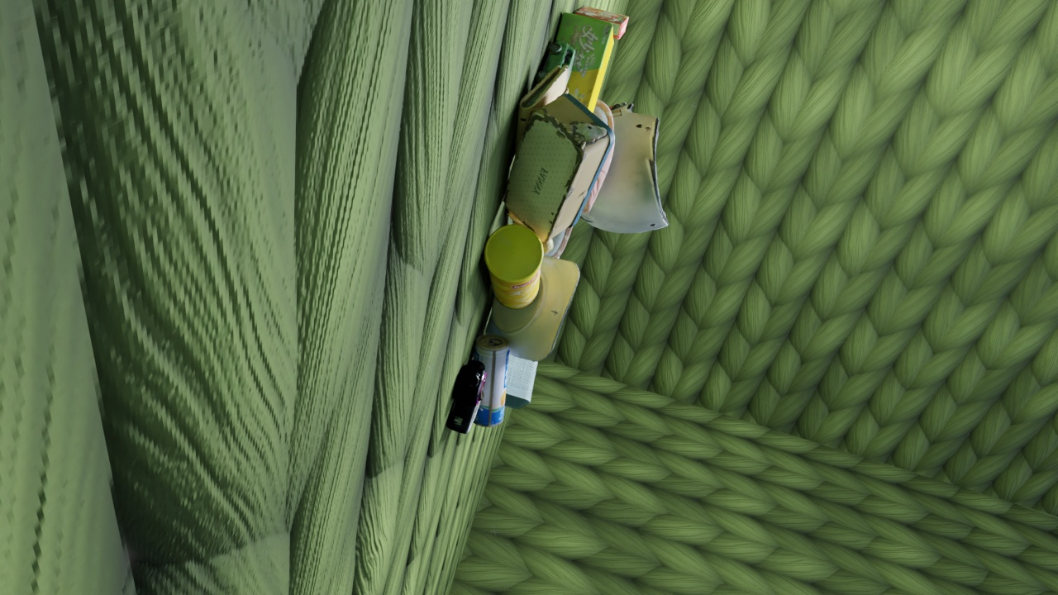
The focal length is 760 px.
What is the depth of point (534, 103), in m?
0.881
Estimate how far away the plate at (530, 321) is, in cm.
115.1
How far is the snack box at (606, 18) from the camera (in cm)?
117.3
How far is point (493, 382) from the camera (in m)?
1.119
